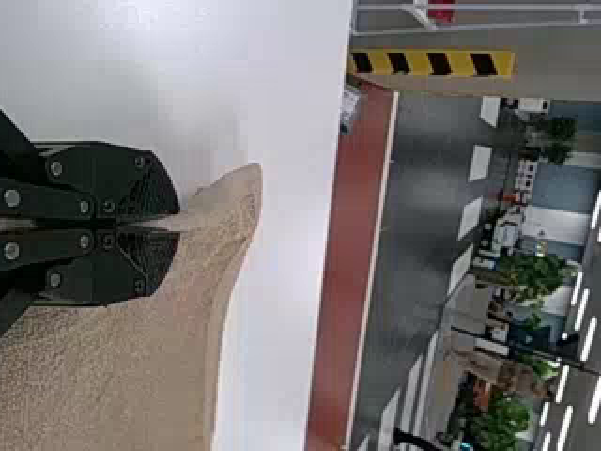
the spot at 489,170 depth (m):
7.82
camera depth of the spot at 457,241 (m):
6.24
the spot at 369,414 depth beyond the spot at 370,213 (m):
0.96
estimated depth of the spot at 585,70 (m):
1.51
